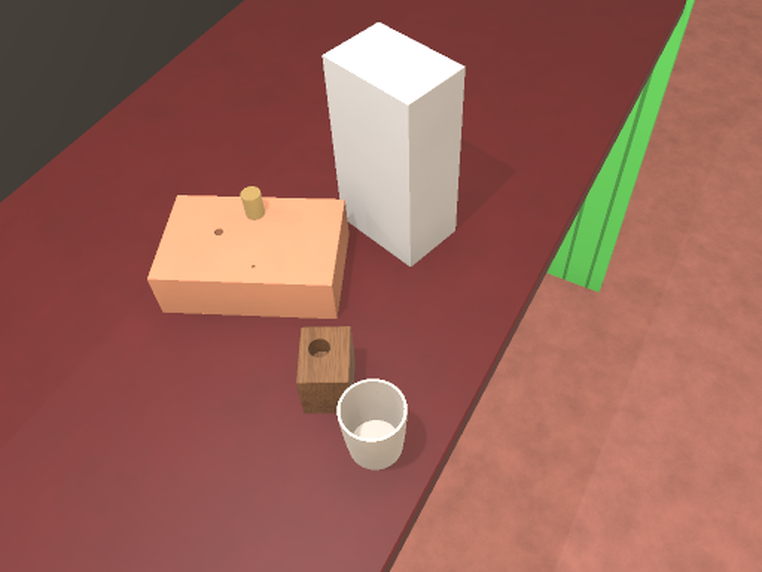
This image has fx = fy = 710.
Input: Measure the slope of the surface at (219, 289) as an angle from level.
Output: About 89 degrees
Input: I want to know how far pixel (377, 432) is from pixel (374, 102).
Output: About 300 millimeters
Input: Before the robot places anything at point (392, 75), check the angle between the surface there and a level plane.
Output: About 0 degrees
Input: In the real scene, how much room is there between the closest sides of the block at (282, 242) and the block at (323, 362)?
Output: About 49 millimeters
